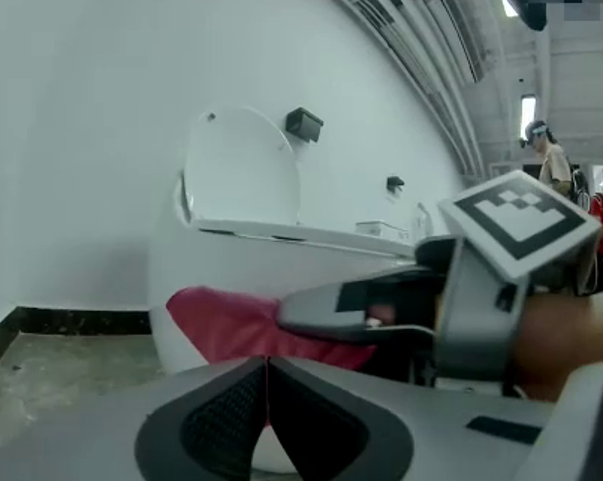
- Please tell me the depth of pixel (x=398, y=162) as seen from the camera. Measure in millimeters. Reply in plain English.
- Pixel (x=398, y=162) lies at roughly 1949 millimeters from the camera.
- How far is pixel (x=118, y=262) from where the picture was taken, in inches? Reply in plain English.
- The z-distance from the camera to pixel (x=118, y=262) is 23.2 inches.
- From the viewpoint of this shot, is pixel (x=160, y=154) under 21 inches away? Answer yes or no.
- no
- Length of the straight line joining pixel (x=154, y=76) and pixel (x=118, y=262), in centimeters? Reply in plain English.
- A string stretched from pixel (x=154, y=76) to pixel (x=118, y=262) would measure 69.2 centimeters.
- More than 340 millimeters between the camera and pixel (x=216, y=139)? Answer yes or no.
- yes
